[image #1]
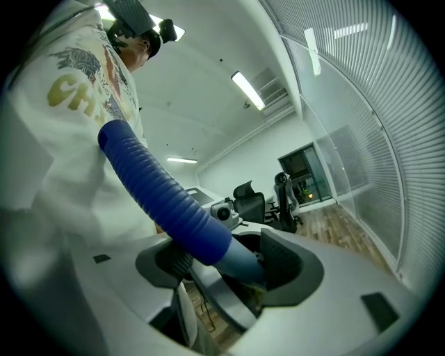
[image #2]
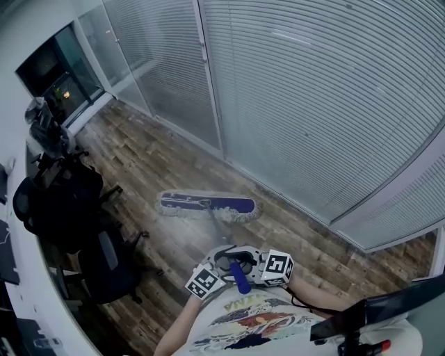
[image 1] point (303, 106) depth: 178cm
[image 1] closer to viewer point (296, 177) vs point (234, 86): point (234, 86)
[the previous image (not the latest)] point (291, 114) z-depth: 284cm
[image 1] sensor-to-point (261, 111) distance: 336cm
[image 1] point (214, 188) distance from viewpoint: 510cm
